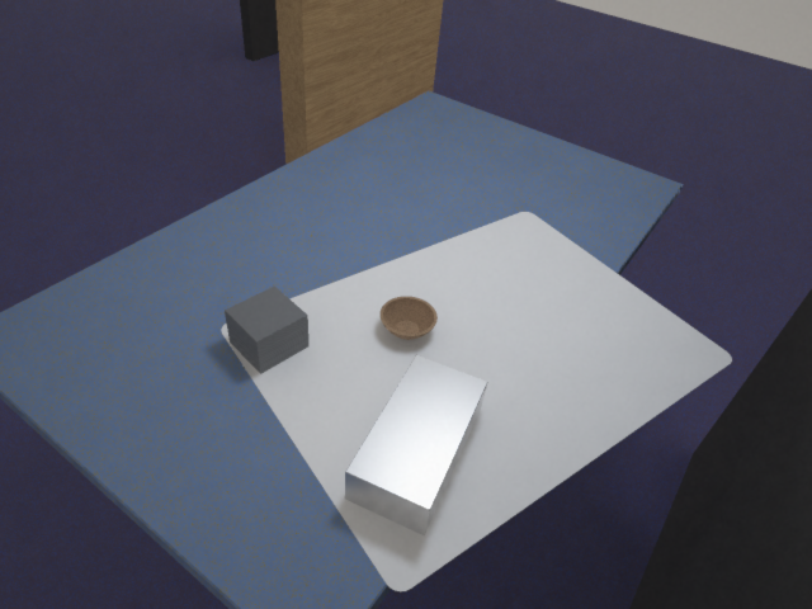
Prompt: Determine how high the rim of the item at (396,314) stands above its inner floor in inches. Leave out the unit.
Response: 1.1

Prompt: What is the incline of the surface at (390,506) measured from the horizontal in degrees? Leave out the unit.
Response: 90

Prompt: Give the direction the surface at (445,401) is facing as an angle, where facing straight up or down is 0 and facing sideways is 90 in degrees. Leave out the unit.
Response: 0

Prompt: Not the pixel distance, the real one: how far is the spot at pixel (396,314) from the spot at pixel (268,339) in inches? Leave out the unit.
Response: 8.0

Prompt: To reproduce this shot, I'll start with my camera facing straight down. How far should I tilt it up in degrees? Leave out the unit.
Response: 48

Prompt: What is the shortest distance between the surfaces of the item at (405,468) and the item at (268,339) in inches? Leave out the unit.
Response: 6.1

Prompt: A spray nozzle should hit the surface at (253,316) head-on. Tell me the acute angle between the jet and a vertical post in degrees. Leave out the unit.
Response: 0

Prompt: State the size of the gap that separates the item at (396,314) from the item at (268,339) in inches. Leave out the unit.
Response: 4.1

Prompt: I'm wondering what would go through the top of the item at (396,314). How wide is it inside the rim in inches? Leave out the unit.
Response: 2.9

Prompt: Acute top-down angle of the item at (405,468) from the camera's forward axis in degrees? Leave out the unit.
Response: 20

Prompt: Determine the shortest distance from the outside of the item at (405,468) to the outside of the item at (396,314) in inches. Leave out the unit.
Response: 2.3

